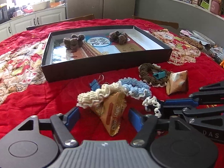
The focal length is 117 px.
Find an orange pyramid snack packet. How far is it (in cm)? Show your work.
Location: (112, 114)
Endpoints: (102, 122), (126, 103)
Apparent size = √((126 - 102)² + (122 - 103)²) = 31 px
Physical size ≈ 4.1 cm
Depth = focal length · physical size / apparent size = 117 · 4.1 / 31 = 15.5 cm
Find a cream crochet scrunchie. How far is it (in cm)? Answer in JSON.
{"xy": [97, 95], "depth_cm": 14.6}
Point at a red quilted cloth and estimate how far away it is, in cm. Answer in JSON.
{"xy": [27, 103], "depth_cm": 16.9}
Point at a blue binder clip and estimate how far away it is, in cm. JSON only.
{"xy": [95, 84], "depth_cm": 21.3}
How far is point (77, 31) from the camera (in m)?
0.37
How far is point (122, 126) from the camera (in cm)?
15.4
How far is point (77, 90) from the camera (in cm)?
20.4
